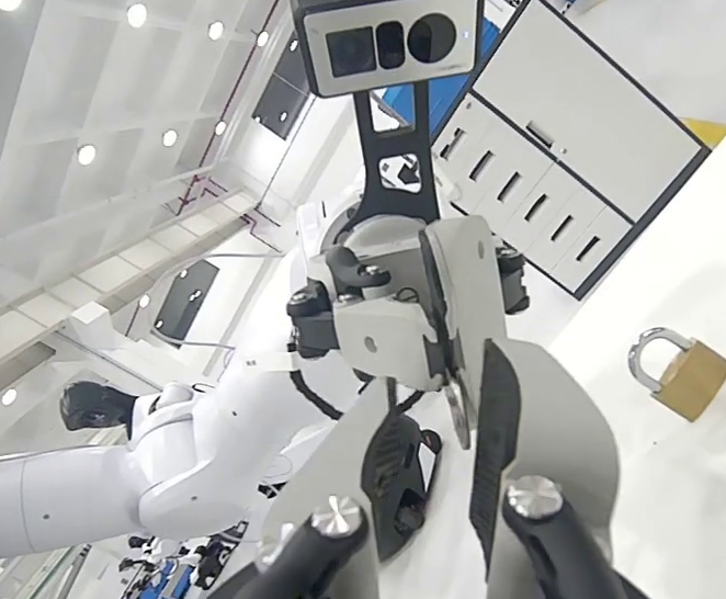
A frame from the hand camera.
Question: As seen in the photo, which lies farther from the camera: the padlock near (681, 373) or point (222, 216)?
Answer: point (222, 216)

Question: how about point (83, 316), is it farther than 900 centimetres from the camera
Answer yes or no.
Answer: No.

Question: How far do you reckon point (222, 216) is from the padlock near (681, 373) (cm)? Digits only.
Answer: 637.5

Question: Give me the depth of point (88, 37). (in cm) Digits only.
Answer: 448.7

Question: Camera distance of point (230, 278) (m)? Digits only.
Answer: 6.106

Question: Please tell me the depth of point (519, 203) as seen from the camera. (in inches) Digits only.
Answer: 72.4

